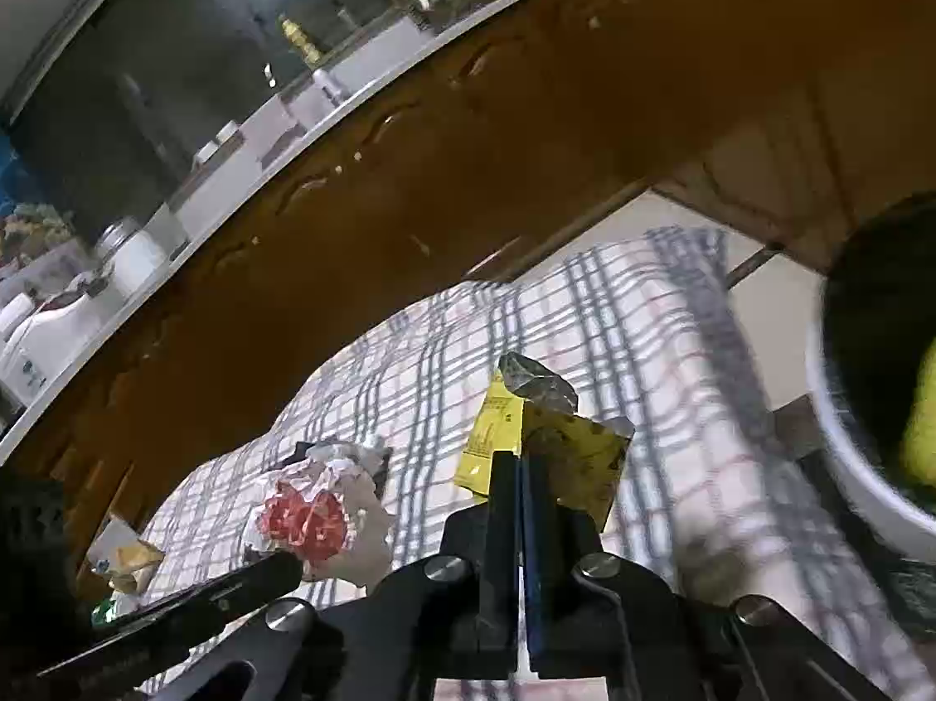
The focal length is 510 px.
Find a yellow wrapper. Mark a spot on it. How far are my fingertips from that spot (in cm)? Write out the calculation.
Where the fingertips would meet: at (516, 475), depth ≈ 12.9 cm
Yellow wrapper: at (585, 454), depth ≈ 14.8 cm
Ahead = object depth - fingertip depth = 14.8 - 12.9 = 1.9 cm
Right of the fingertips ≈ 2.1 cm
Down from the fingertips ≈ -0.1 cm
Distance = √(ahead² + right² + down²) = √(1.9² + 2.1² + (-0.1)²) = 2.8 cm
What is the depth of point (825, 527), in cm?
17.2
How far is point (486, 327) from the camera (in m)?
0.444
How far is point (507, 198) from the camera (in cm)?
153.9
